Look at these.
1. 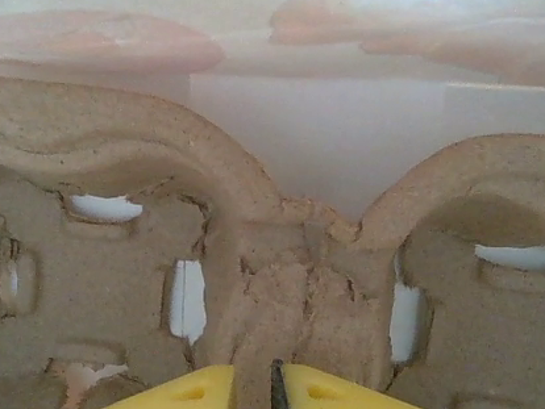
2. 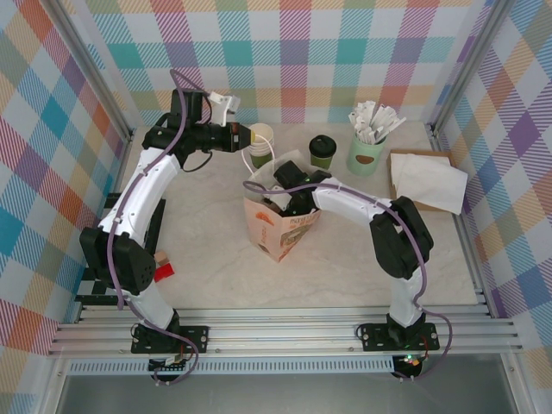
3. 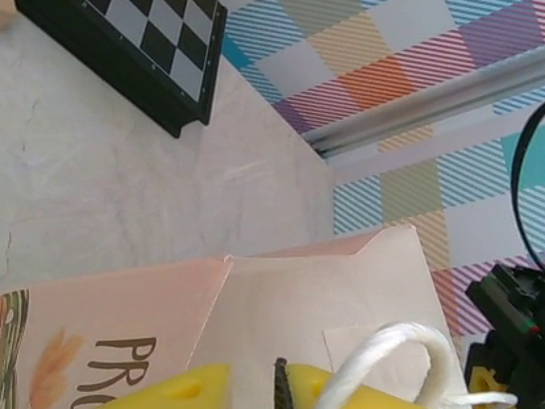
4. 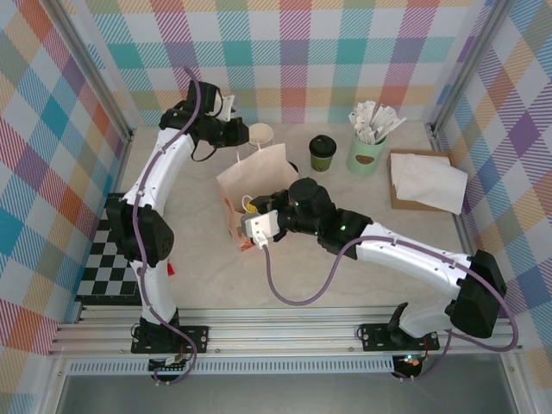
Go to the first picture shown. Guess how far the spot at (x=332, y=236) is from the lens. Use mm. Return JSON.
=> {"result_mm": 89}
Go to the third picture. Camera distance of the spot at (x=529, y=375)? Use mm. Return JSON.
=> {"result_mm": 232}
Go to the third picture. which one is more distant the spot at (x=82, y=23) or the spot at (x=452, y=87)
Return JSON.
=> {"result": "spot at (x=452, y=87)"}
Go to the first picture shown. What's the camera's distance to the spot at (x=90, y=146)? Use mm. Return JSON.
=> {"result_mm": 87}
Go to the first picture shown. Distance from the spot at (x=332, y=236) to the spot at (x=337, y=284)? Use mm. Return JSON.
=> {"result_mm": 9}
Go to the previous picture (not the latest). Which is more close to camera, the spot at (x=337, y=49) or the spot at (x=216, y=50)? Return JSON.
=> {"result": "spot at (x=216, y=50)"}
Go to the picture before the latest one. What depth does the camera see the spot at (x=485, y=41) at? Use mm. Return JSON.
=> {"result_mm": 688}
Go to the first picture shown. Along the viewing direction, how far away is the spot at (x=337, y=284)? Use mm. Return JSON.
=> {"result_mm": 91}
